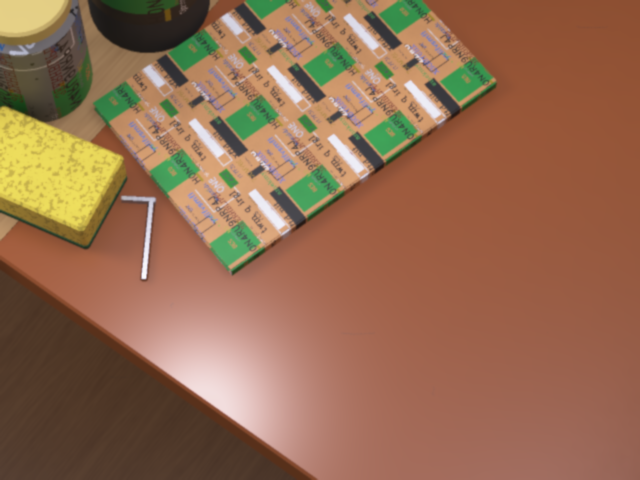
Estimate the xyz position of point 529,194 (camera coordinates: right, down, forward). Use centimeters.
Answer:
(14.5, -3.2, 125.4)

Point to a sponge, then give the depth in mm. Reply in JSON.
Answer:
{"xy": [56, 179], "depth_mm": 1215}

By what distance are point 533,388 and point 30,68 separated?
39.4cm

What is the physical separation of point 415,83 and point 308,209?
0.12 metres

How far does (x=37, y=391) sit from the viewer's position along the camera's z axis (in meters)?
2.14

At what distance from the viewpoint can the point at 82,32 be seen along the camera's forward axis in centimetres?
121.7

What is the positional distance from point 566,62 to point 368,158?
166 mm

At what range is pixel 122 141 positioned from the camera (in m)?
1.26

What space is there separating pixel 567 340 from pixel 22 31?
1.355 feet

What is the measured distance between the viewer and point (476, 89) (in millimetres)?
1275

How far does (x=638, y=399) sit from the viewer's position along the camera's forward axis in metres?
1.20

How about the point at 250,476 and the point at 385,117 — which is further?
the point at 250,476

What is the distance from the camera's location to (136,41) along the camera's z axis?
4.196 ft

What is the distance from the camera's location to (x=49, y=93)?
1229 millimetres

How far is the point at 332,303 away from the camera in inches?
48.04

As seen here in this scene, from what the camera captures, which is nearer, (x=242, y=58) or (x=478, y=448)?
(x=478, y=448)

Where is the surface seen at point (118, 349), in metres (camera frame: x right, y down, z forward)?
(-0.136, 0.074, 1.224)

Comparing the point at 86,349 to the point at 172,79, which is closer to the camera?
the point at 172,79
